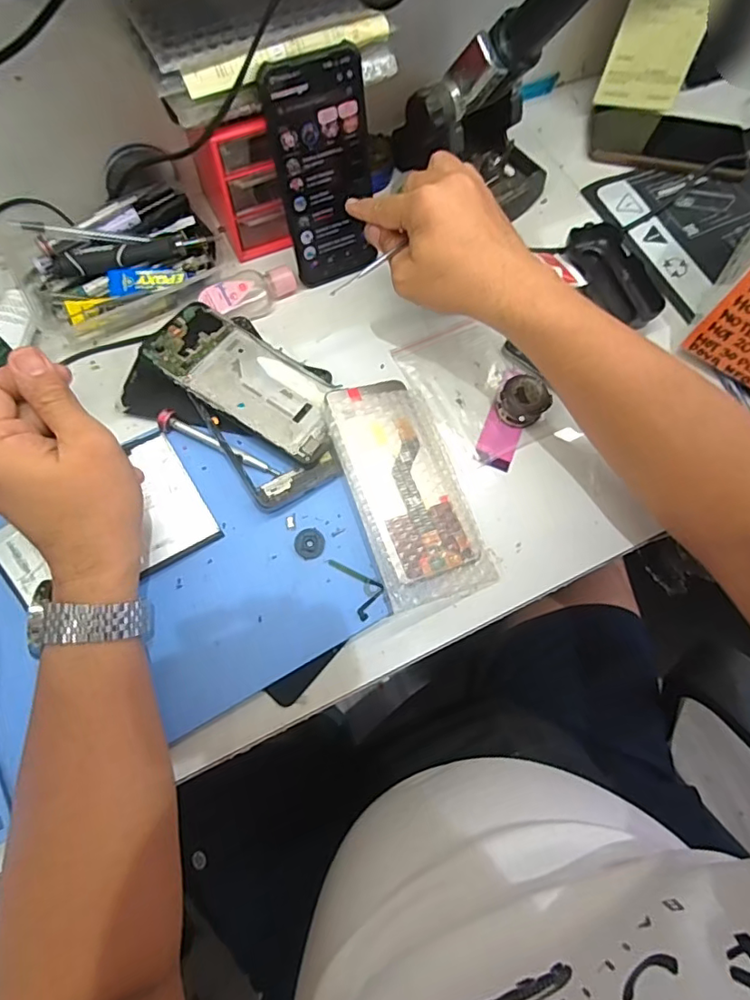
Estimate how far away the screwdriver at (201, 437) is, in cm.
41.7
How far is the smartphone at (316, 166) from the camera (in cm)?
43.3
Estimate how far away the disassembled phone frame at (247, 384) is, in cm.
43.1
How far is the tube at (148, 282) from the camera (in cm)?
46.4
